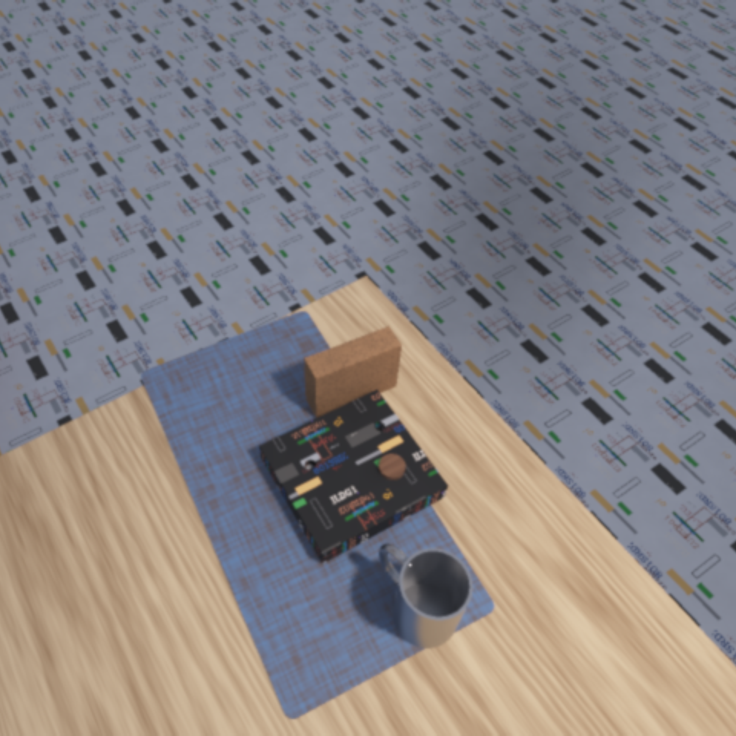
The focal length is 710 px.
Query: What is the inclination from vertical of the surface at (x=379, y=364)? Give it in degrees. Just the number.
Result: 0
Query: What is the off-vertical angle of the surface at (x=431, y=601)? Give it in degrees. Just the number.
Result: 90
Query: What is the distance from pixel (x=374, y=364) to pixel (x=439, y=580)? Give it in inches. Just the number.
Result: 10.5
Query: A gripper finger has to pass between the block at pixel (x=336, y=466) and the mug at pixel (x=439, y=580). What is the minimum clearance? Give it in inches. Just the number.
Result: 1.4
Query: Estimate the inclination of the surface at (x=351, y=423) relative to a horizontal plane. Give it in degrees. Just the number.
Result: 0
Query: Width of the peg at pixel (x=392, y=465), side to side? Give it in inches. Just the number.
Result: 1.2
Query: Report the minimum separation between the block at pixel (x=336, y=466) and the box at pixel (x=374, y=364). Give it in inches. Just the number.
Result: 0.4
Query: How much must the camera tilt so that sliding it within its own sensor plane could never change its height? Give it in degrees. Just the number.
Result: 36
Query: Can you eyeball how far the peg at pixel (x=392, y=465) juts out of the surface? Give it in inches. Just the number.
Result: 0.3
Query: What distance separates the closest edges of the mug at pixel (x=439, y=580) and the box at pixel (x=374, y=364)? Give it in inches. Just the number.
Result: 8.2
